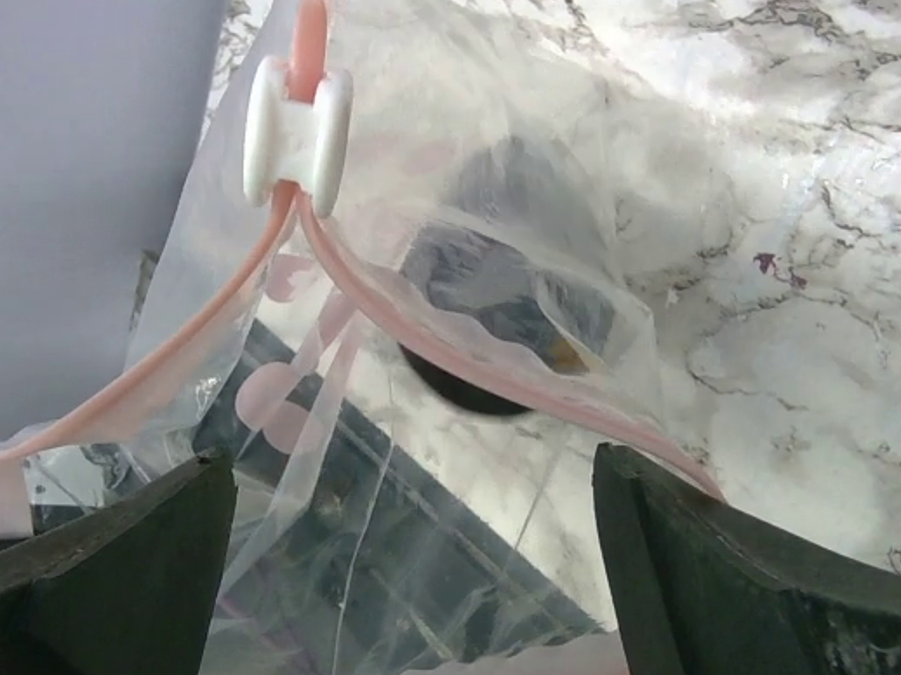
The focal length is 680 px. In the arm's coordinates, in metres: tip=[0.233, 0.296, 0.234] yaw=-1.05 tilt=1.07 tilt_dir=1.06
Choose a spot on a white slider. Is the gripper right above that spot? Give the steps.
White slider: at (296, 141)
Going straight down, the gripper lands at: (760, 407)
Gap right in the picture ≈ 0.000 m
Gap up in the picture ≈ 0.064 m
Picture right, in the arm's axes = (cos(yaw), sin(yaw)) = (cos(-1.05), sin(-1.05)) = (0.498, -0.867)
Picture up, in the arm's axes = (-sin(yaw), cos(yaw)) = (0.867, 0.498)
Move = gap right × picture right + gap up × picture up = 0.000 × (0.498, -0.867) + 0.064 × (0.867, 0.498) = (0.055, 0.032) m
New position = tip + move = (0.233, 0.296) + (0.055, 0.032) = (0.288, 0.328) m
Distance to move = √(0.055² + 0.032²) = 0.064 m
Lined up (within 0.02 m)? 0.064 ≥ 0.02, so no
